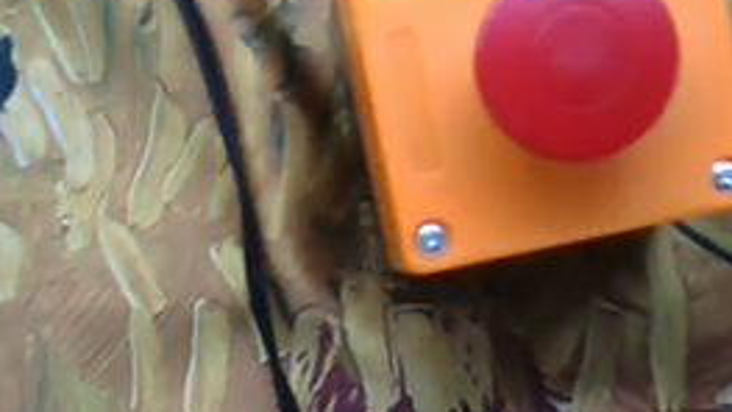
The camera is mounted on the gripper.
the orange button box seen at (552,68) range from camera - 24 centimetres
